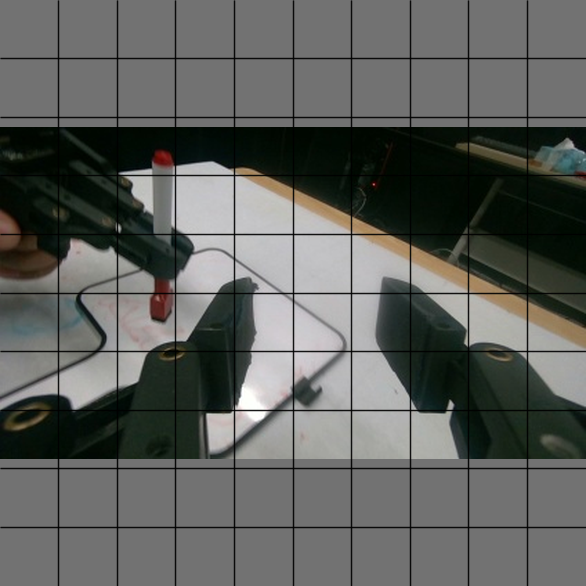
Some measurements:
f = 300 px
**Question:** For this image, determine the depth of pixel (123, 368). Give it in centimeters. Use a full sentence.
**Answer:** Seen from the camera, pixel (123, 368) lies at a depth of 21.6 cm.

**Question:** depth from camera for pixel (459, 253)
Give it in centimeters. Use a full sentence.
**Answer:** From the look of it, pixel (459, 253) is 147.7 cm from the camera.

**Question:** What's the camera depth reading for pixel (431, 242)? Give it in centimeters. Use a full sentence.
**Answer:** The picture puts pixel (431, 242) at a depth of 160.0 cm.

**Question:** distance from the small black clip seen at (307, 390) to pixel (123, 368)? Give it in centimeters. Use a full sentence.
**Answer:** From the small black clip seen at (307, 390) to pixel (123, 368) it is 13.6 cm.

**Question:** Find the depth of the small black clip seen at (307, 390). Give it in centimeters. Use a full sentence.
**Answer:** The camera is separated from the small black clip seen at (307, 390) by 23.0 cm.

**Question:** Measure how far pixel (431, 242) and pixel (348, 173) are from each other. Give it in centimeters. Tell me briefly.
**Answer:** Straight-line distance, pixel (431, 242) to pixel (348, 173): 57.9 cm.

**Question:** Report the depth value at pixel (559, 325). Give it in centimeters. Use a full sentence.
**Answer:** The distance between the lens and pixel (559, 325) is 39.1 cm.

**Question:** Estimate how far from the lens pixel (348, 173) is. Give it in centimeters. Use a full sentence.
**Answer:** From where the picture was taken, pixel (348, 173) is about 161.9 cm away.

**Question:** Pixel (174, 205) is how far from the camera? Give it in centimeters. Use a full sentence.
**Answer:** From the viewpoint of this photo, pixel (174, 205) is 44.0 cm away.

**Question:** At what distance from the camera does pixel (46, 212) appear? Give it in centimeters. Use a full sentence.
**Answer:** The camera is separated from pixel (46, 212) by 15.8 cm.

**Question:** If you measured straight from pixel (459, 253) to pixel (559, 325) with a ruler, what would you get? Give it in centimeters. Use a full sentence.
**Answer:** Measured in 3D, the distance from pixel (459, 253) to pixel (559, 325) is 120.8 cm.

